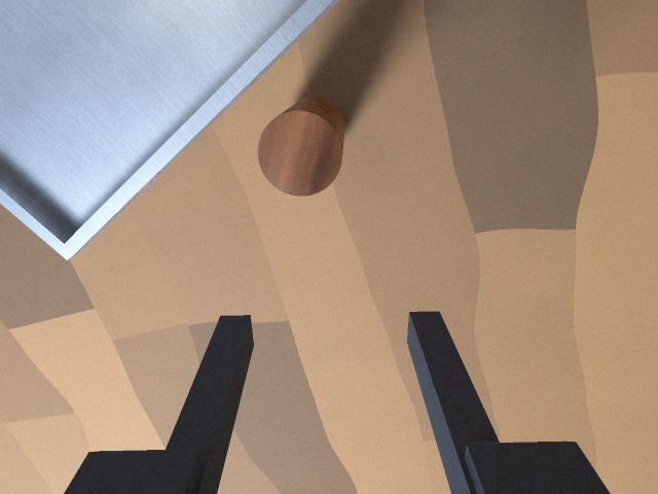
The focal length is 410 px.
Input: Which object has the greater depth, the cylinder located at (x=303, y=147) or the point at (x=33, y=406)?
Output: the point at (x=33, y=406)
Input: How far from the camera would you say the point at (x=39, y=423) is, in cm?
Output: 25.1 centimetres
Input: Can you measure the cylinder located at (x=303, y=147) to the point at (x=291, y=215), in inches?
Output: 2.8 inches
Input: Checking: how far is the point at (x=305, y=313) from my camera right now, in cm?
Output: 20.9 centimetres
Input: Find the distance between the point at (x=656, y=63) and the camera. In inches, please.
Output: 6.1 inches
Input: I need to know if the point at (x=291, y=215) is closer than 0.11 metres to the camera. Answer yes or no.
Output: no
